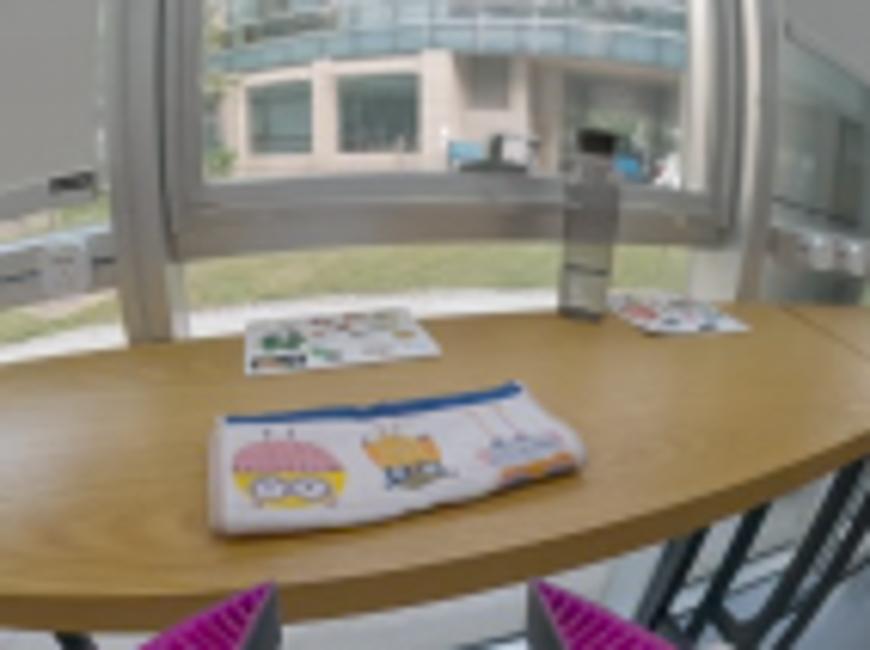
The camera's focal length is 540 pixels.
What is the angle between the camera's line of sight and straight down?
68°
